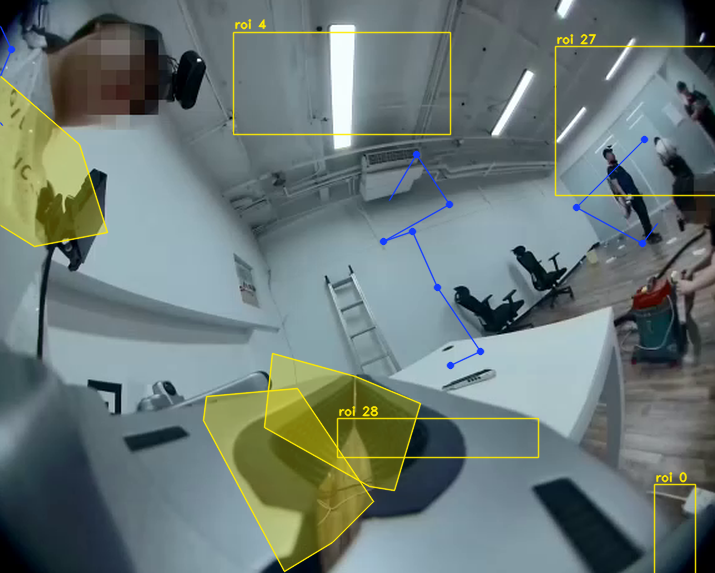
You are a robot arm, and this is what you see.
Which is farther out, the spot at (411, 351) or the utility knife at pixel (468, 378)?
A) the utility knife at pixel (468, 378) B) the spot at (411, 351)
B
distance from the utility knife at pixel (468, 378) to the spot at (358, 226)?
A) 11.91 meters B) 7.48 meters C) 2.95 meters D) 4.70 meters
C
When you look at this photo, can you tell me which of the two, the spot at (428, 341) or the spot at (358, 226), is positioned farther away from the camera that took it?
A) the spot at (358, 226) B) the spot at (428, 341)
A
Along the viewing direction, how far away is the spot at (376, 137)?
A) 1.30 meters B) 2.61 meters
B
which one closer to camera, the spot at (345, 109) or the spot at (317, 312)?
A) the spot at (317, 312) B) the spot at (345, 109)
B
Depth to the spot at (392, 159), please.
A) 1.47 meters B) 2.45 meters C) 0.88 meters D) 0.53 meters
B
